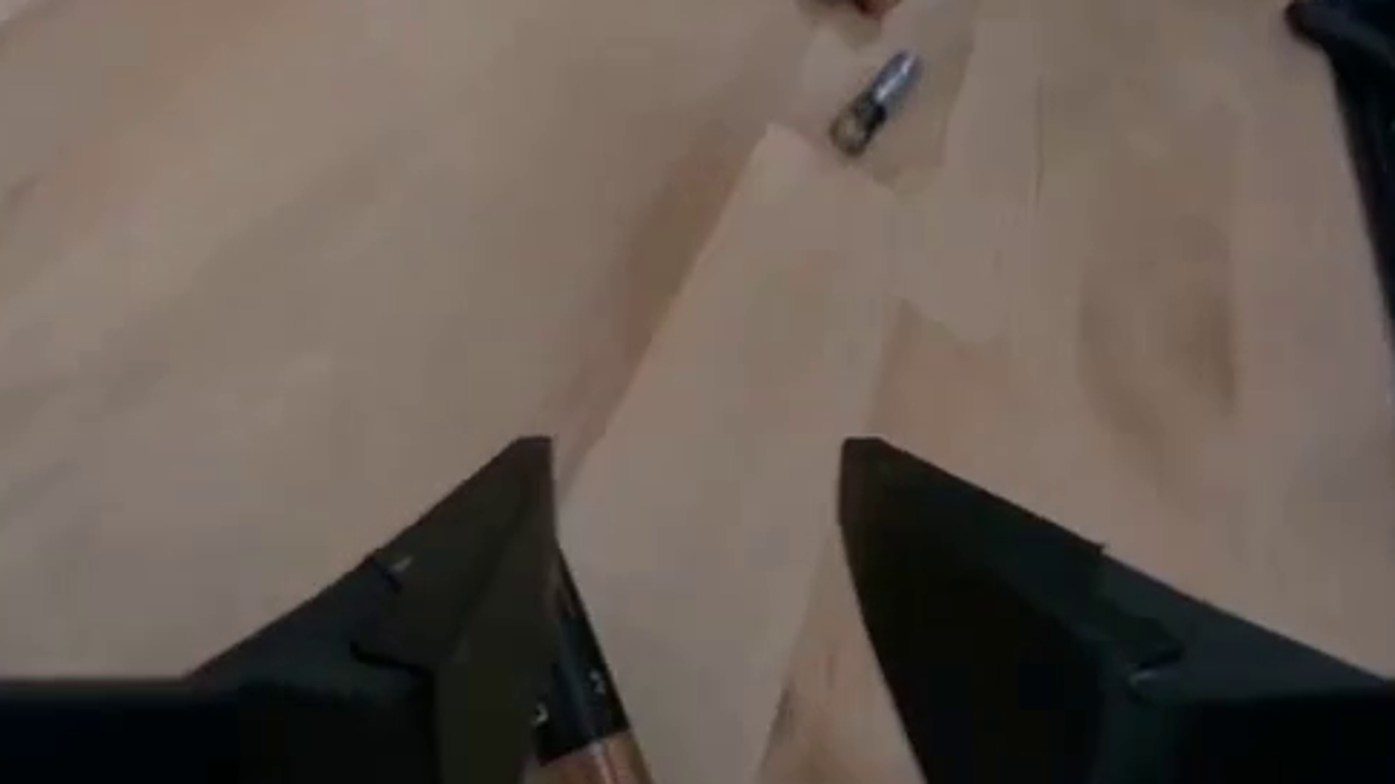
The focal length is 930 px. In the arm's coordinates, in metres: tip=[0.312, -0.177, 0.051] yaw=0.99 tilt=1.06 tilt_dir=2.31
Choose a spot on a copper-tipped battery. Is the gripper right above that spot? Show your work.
Copper-tipped battery: at (584, 753)
Spot straight below the gripper: (570, 600)
Error right in the image ~ 0.002 m
Error up in the image ~ -0.021 m
Image right, in the arm's axes = (cos(yaw), sin(yaw)) = (cos(0.99), sin(0.99)) = (0.549, 0.836)
Image up, in the arm's axes = (-sin(yaw), cos(yaw)) = (-0.836, 0.549)
Move = error right * image right + error up * image up = 0.002 * (0.549, 0.836) + (-0.021) * (-0.836, 0.549) = (0.019, -0.010) m
New position = tip + move = (0.312, -0.177) + (0.019, -0.010) = (0.331, -0.187) m
Length of the move = sqrt(0.019**2 + (-0.010)**2) = 0.021 m
Lined up (within 0.02 m)? 0.021 >= 0.02, so no
